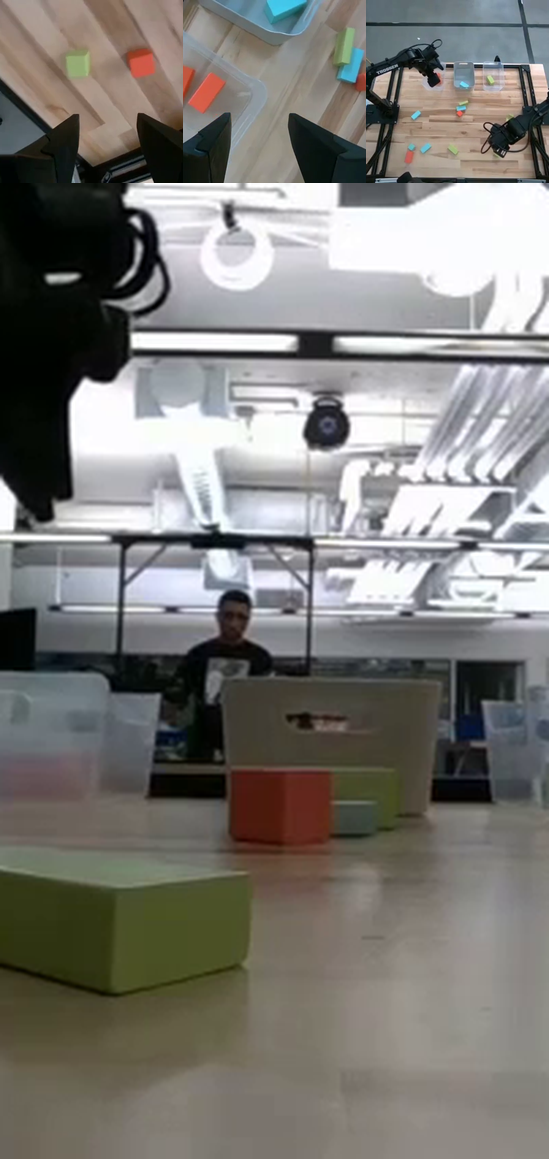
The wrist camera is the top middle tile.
Prompt: Is the point at (193,104) nearer to the camera than the point at (312,48), or the other way round? Reply in plain English.
Response: Looks like the point at (193,104).

Prompt: Please tell me the depth of the yellow-green bar at (344,46) as seen from the camera. Give it in mm. A rough figure will do. Reply in plain English.
Response: Roughly 302mm.

Prompt: If you measured from the camera, would the point at (215,37) or the point at (332,78) be closer? Reply in plain English.
Response: Closer: the point at (215,37)

Prompt: What's the distance to the light blue bar at (351,65) from the camera position, in mm? A rough figure will do. Reply in plain English.
Response: It's about 318mm away.

Prompt: Is the point at (217,65) at less than 400mm from the camera?
Response: yes

Prompt: Estimate the camera's range to the point at (309,93). Give it in mm. A rough figure will do. Reply in plain English.
Response: About 316mm.

